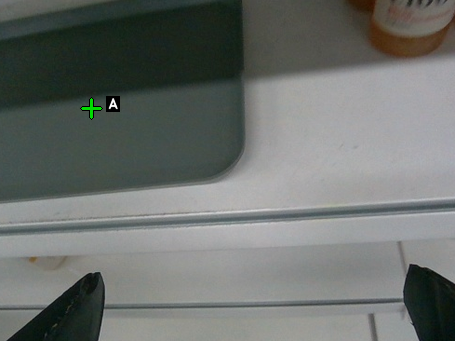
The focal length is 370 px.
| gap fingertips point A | 0.298 m |
